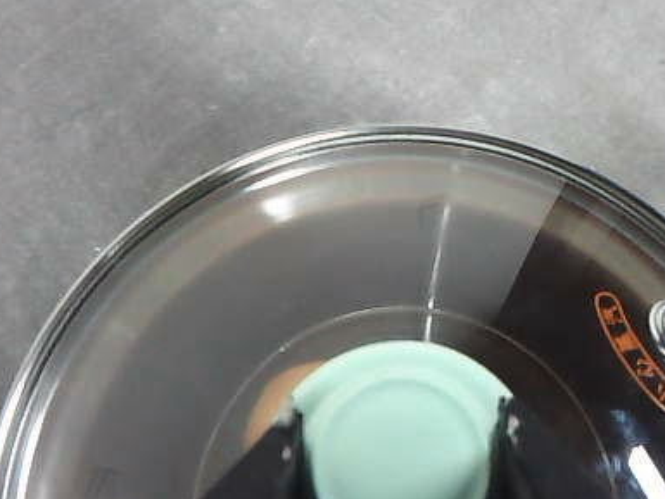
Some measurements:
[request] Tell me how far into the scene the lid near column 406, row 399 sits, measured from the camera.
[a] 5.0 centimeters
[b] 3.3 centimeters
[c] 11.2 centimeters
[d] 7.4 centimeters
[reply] [c] 11.2 centimeters
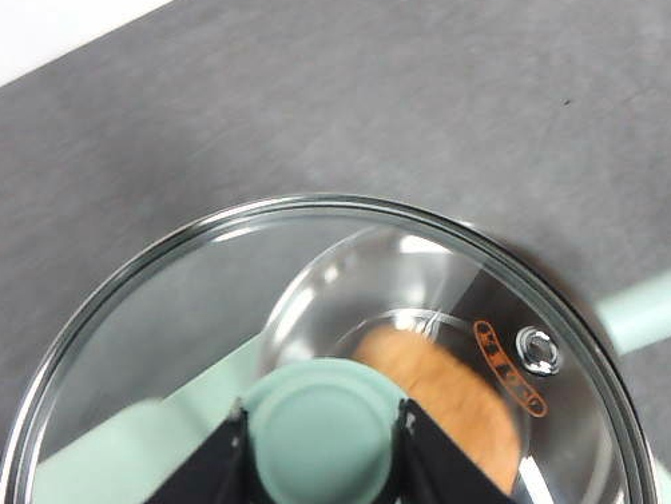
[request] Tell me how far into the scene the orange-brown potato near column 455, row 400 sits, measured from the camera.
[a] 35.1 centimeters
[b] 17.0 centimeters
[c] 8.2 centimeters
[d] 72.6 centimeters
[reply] [b] 17.0 centimeters
